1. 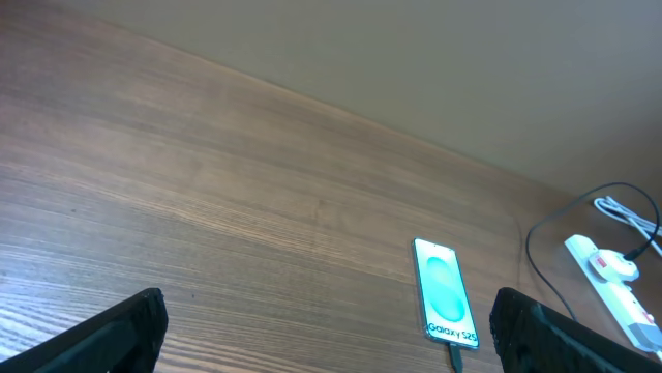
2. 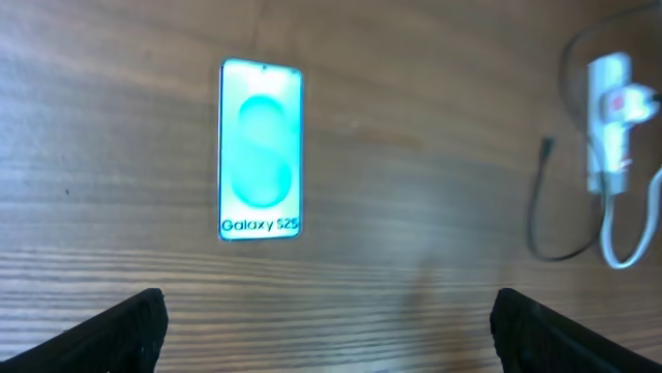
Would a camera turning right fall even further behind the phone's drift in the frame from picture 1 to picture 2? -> yes
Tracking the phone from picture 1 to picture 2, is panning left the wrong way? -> no
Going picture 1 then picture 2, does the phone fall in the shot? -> no
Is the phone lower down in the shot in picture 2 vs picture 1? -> no
